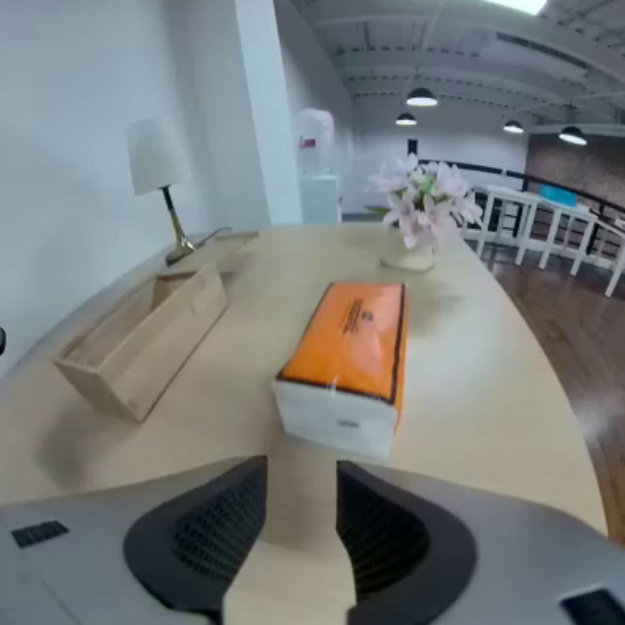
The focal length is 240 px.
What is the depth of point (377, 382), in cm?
15.0
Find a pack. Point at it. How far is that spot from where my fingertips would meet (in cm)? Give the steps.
Where the fingertips would meet: pixel (294, 456), depth ~ 10.7 cm
Pack: pixel (349, 344), depth ~ 17.6 cm
Ahead = object depth - fingertip depth = 17.6 - 10.7 = 6.9 cm
Right of the fingertips ~ 3.7 cm
Down from the fingertips ~ -5.3 cm
Distance = sqrt(ahead**2 + right**2 + down**2) = sqrt(6.9**2 + 3.7**2 + (-5.3)**2) = 9.5 cm
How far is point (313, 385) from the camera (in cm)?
15.4
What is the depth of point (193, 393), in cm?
25.2
